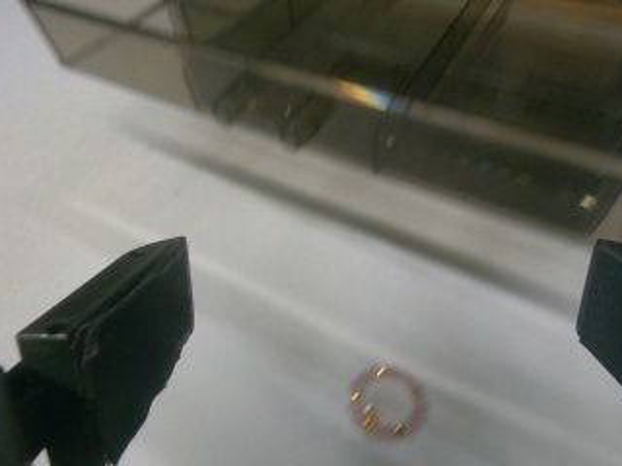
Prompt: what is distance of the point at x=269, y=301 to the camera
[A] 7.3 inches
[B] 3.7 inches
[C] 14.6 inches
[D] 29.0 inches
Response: [A] 7.3 inches

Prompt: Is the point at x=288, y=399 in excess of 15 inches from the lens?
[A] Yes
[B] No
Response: [B] No

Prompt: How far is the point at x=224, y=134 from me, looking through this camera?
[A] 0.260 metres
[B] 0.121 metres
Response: [A] 0.260 metres

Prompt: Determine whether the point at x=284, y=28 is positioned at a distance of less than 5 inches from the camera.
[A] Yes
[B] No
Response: [B] No

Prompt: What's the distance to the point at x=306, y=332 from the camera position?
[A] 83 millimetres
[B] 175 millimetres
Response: [B] 175 millimetres

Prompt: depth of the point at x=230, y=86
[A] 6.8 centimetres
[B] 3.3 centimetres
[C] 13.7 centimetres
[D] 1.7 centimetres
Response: [C] 13.7 centimetres

